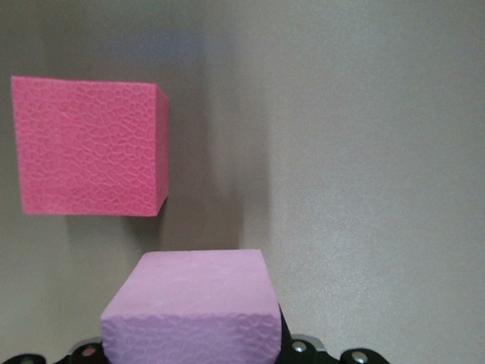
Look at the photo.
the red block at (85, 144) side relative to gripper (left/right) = left
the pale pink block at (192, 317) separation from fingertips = 0.060 m
